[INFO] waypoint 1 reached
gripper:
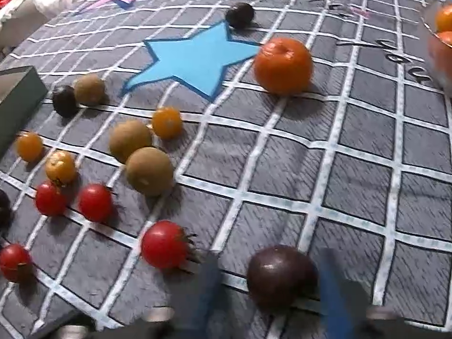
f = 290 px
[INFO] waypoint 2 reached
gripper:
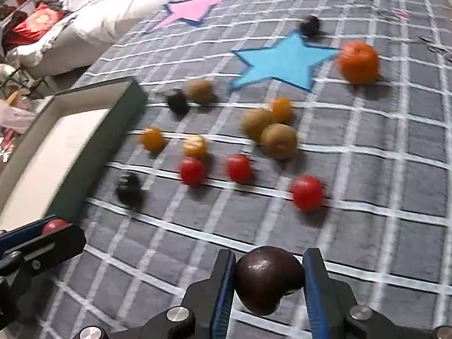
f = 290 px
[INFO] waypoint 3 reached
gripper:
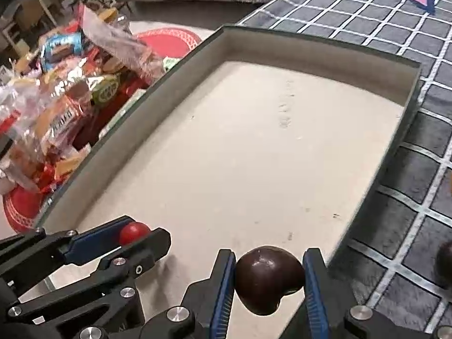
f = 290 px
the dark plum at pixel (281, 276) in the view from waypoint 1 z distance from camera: 10.7cm.
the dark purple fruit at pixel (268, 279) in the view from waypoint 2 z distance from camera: 10.6cm.
